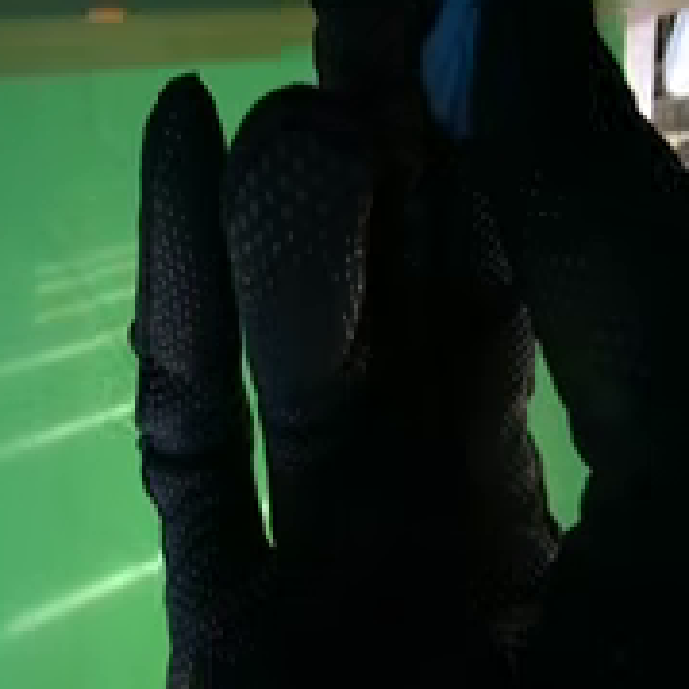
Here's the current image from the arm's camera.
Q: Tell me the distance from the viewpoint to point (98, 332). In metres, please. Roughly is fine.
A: 0.68 metres
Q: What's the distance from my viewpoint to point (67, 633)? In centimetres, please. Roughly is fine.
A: 70 centimetres
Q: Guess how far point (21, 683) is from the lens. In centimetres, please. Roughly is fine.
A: 68 centimetres
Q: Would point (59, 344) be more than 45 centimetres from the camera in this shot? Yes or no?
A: yes
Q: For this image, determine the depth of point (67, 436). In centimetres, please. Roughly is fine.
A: 67 centimetres
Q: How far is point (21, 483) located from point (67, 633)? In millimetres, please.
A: 158 millimetres
